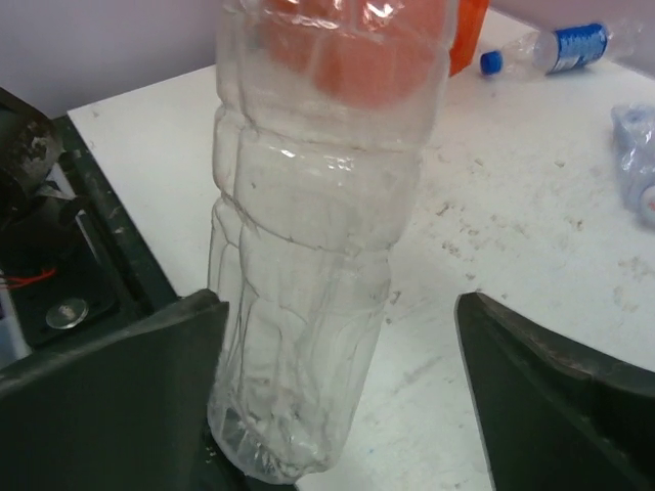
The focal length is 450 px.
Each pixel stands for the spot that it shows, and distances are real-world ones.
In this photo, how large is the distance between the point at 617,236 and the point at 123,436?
461 mm

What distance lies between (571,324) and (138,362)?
35.5 centimetres

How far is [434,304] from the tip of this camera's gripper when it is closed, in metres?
0.239

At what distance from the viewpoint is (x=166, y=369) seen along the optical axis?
0.105 meters

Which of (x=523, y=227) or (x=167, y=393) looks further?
(x=523, y=227)

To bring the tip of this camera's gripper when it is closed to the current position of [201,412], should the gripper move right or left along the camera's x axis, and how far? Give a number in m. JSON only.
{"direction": "left", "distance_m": 0.041}

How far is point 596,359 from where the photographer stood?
0.085 metres

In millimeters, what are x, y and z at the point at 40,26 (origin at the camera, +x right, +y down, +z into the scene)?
(-346, -265, 546)

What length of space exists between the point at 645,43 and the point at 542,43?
166 millimetres

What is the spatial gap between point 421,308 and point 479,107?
329mm

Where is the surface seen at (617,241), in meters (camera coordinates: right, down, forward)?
(0.278, -0.004, 0.409)

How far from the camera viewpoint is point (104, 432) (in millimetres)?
79

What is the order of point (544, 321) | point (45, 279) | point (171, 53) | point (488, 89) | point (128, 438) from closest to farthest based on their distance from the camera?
1. point (128, 438)
2. point (544, 321)
3. point (45, 279)
4. point (488, 89)
5. point (171, 53)

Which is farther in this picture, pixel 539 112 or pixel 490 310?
pixel 539 112

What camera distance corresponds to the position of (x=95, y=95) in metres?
0.632

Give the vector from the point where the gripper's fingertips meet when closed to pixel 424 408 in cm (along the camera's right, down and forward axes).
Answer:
(6.4, 9.8, 16.2)

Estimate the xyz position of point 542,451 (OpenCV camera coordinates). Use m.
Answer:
(0.043, 0.041, 0.086)

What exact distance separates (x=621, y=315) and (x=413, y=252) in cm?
18.1

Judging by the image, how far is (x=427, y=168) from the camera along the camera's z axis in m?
0.490

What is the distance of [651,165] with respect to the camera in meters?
0.440

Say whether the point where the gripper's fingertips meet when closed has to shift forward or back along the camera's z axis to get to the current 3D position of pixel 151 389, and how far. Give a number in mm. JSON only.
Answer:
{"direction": "back", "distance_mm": 52}

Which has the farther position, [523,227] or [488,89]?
[488,89]

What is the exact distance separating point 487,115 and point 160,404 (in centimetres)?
55.5

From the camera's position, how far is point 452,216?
0.438 m

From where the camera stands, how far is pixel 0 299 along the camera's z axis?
0.381 metres

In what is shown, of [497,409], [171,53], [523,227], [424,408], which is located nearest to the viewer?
[497,409]

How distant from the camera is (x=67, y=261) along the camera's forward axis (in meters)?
0.401
